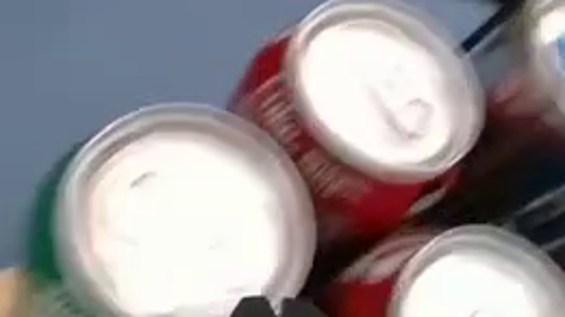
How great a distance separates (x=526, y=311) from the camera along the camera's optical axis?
0.562 ft

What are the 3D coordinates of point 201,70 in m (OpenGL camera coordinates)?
(-0.044, 0.046, -0.375)

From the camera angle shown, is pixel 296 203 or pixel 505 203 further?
pixel 505 203

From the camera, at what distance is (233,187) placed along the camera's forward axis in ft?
0.508

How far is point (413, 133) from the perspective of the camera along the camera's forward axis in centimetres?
18.4

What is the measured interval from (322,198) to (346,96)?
0.027 metres

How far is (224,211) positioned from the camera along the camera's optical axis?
151 mm

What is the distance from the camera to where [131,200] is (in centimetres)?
14.4

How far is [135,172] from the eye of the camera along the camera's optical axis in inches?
5.78

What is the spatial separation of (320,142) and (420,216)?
0.122 feet

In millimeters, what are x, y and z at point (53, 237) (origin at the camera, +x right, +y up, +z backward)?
(-46, -16, -138)

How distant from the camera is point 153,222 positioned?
144 mm

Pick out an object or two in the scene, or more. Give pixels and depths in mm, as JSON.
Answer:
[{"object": "green can", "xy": [164, 250], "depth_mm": 142}]

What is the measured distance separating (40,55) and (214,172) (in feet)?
0.718

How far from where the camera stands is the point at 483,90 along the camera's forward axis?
222 millimetres

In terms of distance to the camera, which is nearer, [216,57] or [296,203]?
[296,203]

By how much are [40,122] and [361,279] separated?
20.6 centimetres
